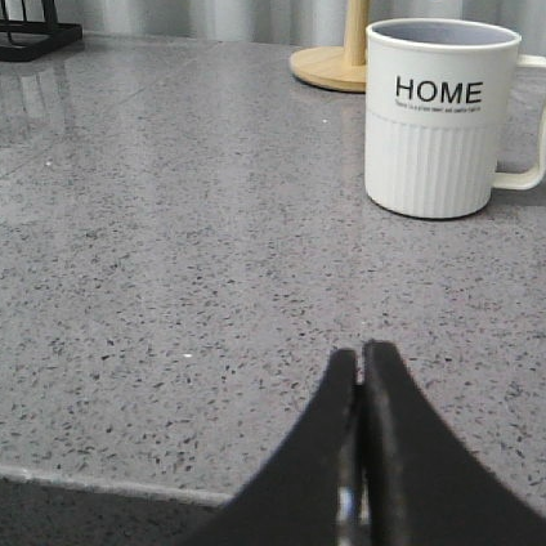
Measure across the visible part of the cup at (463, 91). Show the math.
True size ≈ 11.6 cm
Opposite edges: (463, 21), (463, 216)
Size in the image = 216 − 21 = 195 px
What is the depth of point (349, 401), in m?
0.09
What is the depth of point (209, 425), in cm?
21.1
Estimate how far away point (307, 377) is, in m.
0.23
